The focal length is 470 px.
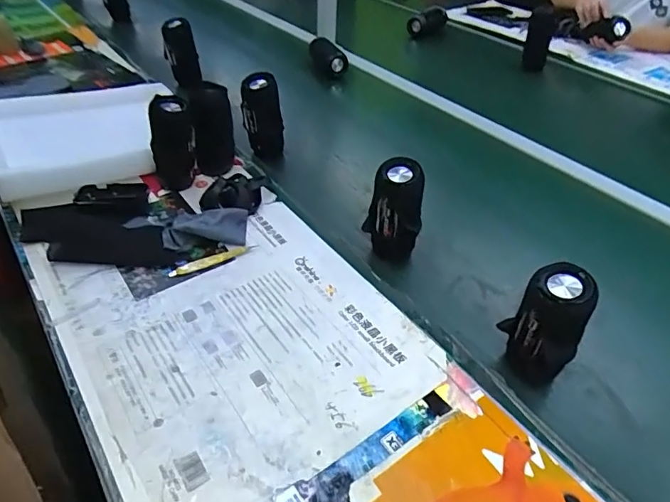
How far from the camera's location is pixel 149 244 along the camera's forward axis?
689 mm

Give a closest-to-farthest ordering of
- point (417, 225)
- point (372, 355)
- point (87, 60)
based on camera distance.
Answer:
1. point (372, 355)
2. point (417, 225)
3. point (87, 60)

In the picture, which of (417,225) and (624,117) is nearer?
(417,225)

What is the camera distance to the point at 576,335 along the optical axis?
19.37 inches

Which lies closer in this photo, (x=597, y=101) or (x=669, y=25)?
(x=597, y=101)

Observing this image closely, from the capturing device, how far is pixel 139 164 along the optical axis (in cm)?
83.4

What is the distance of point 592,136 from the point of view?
1382mm

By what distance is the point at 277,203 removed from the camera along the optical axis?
791mm

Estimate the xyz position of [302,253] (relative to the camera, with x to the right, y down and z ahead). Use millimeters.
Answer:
(-48, 4, 694)

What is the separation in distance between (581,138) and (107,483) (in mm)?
1450

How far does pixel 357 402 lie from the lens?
0.518 meters

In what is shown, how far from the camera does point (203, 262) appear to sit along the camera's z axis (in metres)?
0.680

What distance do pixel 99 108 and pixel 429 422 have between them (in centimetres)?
94.3

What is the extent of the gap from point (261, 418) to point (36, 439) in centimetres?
51.9

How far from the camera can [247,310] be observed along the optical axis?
615 millimetres

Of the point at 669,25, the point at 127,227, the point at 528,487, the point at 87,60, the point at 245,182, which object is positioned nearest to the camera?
the point at 528,487

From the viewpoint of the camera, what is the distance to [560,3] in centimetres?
171.0

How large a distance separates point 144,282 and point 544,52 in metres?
1.251

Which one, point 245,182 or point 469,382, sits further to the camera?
point 245,182

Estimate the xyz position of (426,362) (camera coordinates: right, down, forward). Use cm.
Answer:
(10.9, 13.2, 56.1)

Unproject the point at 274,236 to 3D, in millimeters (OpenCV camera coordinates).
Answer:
(-93, -23, 731)

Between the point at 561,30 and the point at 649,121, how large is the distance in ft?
1.664

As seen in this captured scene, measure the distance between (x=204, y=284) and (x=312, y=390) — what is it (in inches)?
8.77
